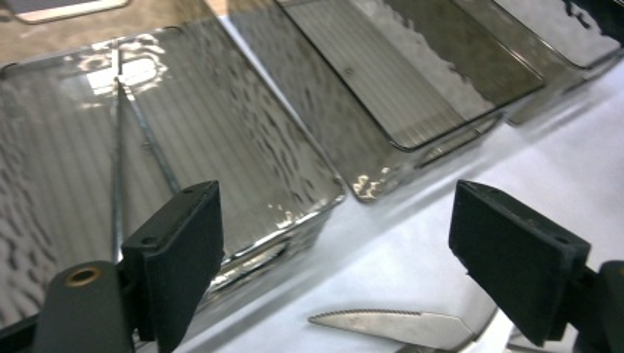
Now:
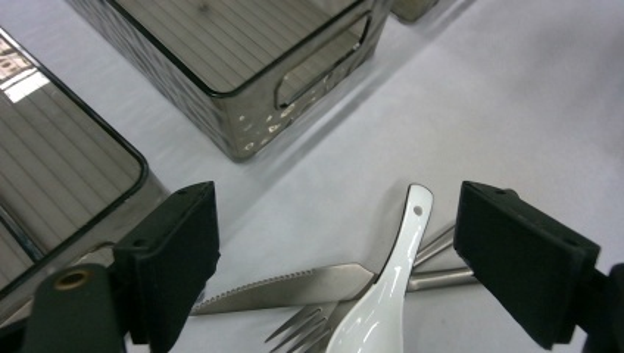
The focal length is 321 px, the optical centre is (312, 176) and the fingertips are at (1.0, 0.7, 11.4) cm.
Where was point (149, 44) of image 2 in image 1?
[341, 92]
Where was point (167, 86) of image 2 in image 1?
[325, 125]
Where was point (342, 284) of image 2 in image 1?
[442, 333]
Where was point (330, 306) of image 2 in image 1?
[428, 351]
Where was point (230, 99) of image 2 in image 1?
[405, 154]
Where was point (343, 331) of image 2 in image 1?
out of view
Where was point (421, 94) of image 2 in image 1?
[519, 187]
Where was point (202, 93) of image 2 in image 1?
[384, 143]
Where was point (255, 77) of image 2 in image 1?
[427, 142]
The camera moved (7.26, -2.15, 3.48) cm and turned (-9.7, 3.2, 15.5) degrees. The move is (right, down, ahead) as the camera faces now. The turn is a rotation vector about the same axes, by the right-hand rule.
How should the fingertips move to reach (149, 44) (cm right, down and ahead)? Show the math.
In image 1: (341, 92)
Lens distortion: small
Without the rotation = (341, 92) rotated by (9.7, -3.2, -15.5) degrees = (292, 29)
Shift in x = 292 - 149 = 143 px
Pixels from centre = 292 - 312 = -20 px
Depth = (focal length * move right - pixels from centre * move ahead) / shift = (321 * 7.26 - (-20) * 3.48) / 143 = (2330.46 - (-69.6)) / 143 = 2400.06 / 143 = 16.8 cm
Right of the camera = (x - centre x) * depth / focal length = (149 - 312) * 16.8 / 321 = -8.5 cm
Down from the camera = (y - centre y) * depth / focal length = (44 - 176) * 16.8 / 321 = -6.9 cm
Offset = (right, down, depth) - fingertips = (-8.5, -6.9, 16.8) - (1.0, 0.7, 11.4) = (-9.5, -7.6, 5.4) cm
If I closed now, would that point be between the fingertips? no
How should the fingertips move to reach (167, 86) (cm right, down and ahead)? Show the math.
In image 1: (325, 125)
Lens distortion: small
Without the rotation = (325, 125) rotated by (9.7, -3.2, -15.5) degrees = (285, 69)
Shift in x = 285 - 167 = 118 px
Pixels from centre = 285 - 312 = -27 px
Depth = (focal length * move right - pixels from centre * move ahead) / shift = (321 * 7.26 - (-27) * 3.48) / 118 = (2330.46 - (-93.96)) / 118 = 2424.42 / 118 = 20.5 cm
Right of the camera ~ -9.3 cm
Down from the camera ~ -5.9 cm
Offset = (right, down, depth) - fingertips = (-9.3, -5.9, 20.5) - (1.0, 0.7, 11.4) = (-10.3, -6.6, 9.1) cm
If I closed now, would that point be between the fingertips? no
